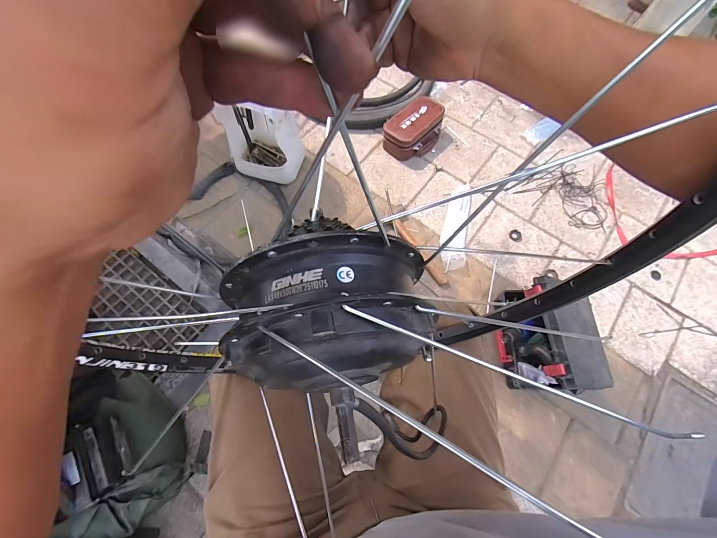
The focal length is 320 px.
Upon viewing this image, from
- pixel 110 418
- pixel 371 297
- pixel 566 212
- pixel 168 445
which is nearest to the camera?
pixel 371 297

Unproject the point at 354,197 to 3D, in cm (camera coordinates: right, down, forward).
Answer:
(-1.4, -25.3, 115.7)

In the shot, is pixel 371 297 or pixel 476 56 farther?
pixel 476 56

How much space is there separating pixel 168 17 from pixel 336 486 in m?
0.578

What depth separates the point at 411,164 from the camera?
3.950 feet

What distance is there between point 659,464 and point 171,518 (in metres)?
1.257

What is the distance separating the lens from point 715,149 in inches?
7.82

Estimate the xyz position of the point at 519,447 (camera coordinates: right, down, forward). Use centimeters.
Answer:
(44.6, 49.2, 89.8)

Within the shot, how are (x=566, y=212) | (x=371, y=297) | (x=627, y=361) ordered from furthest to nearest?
(x=566, y=212) → (x=627, y=361) → (x=371, y=297)

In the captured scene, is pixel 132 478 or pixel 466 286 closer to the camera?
pixel 132 478

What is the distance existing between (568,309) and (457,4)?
0.798 meters

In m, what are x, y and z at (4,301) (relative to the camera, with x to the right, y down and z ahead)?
(-0.099, 0.009, 0.091)

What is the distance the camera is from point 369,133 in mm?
1284

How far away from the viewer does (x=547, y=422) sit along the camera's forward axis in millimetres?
901

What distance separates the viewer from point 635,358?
0.981 meters

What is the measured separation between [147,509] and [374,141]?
4.133 ft

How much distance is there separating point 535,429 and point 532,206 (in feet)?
2.381

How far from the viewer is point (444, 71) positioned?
26.9 centimetres

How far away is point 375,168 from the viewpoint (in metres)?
1.206

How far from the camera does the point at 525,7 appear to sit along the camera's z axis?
220 mm

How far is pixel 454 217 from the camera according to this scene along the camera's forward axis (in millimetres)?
1106

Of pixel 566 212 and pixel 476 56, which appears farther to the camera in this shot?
pixel 566 212

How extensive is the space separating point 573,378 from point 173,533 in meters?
1.012
